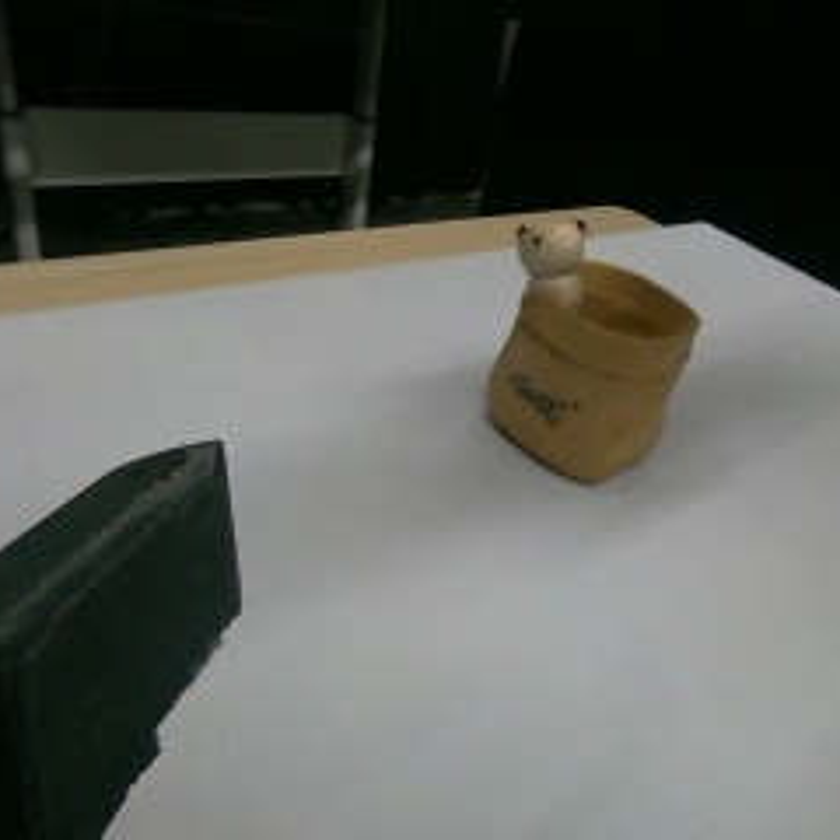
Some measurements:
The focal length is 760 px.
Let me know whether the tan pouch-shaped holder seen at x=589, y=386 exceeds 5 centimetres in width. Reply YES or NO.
YES

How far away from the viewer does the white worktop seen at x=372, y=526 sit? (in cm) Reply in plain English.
The estimated depth of the white worktop seen at x=372, y=526 from the camera is 29.0 centimetres.

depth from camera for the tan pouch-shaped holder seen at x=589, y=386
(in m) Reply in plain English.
The camera is separated from the tan pouch-shaped holder seen at x=589, y=386 by 0.316 metres.

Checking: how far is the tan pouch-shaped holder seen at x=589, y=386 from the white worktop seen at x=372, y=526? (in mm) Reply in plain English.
The actual distance between the tan pouch-shaped holder seen at x=589, y=386 and the white worktop seen at x=372, y=526 is close to 104 millimetres.

